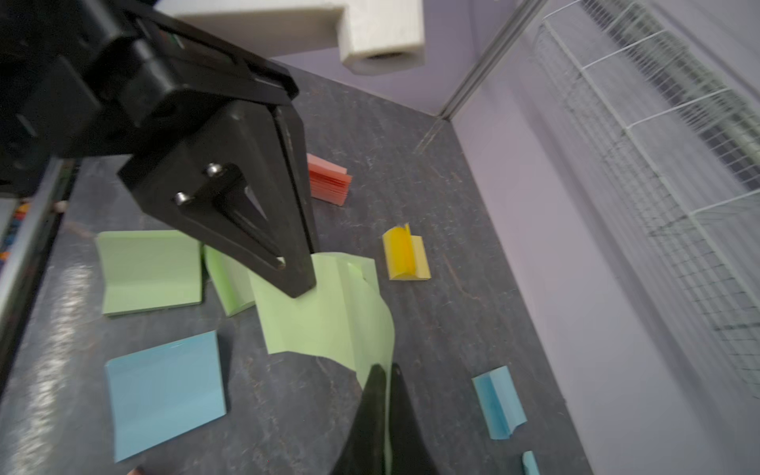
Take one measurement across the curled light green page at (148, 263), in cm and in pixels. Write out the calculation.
Physical size ≈ 7.6 cm
Edge pixels: (146, 231), (153, 308)
Size in pixels = sqrt((153 - 146)^2 + (308 - 231)^2) = 77 px
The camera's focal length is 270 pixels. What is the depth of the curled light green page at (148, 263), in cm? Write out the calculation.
Depth = focal length * physical size / size in pixels = 270 * 7.6 / 77 = 26.6 cm
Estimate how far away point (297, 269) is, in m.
0.11
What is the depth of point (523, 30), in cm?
64.3
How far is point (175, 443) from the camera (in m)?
0.24
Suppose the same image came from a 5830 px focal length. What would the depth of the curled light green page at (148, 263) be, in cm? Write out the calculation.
Depth = focal length * physical size / size in pixels = 5830 * 7.6 / 77 = 575.4 cm
